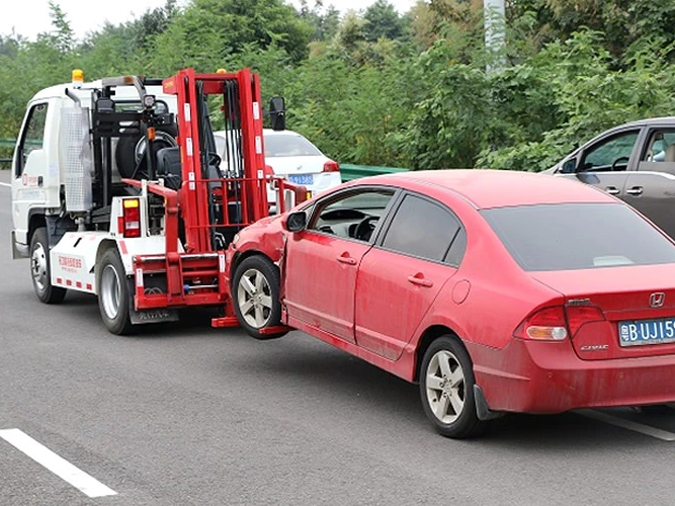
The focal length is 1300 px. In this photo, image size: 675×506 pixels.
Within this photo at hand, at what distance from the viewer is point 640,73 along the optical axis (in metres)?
18.1

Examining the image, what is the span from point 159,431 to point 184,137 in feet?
13.4

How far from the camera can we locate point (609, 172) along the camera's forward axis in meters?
13.6

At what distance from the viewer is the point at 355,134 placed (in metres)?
25.9

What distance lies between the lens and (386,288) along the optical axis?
845 cm

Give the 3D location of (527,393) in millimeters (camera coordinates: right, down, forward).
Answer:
(1072, 790, 7309)

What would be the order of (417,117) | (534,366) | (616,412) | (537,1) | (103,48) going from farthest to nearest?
1. (103,48)
2. (537,1)
3. (417,117)
4. (616,412)
5. (534,366)

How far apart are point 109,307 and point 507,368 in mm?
5547

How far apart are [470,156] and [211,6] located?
26817mm

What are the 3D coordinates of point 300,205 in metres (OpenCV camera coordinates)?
(-0.29, -0.36, 10.01)

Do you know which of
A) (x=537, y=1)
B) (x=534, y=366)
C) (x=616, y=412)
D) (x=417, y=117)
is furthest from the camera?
(x=537, y=1)

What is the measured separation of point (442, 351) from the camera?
311 inches

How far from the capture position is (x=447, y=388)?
25.8 feet

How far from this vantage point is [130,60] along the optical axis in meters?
39.7

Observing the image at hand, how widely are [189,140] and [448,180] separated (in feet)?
11.6

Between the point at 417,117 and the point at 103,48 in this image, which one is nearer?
the point at 417,117

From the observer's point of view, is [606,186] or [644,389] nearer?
[644,389]

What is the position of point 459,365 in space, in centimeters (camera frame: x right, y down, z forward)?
(73, 68, 776)

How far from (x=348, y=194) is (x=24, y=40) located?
35.0m

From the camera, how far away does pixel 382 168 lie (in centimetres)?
2196

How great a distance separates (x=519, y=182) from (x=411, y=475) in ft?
8.28

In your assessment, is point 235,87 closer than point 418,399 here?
No

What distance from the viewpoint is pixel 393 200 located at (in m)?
8.91
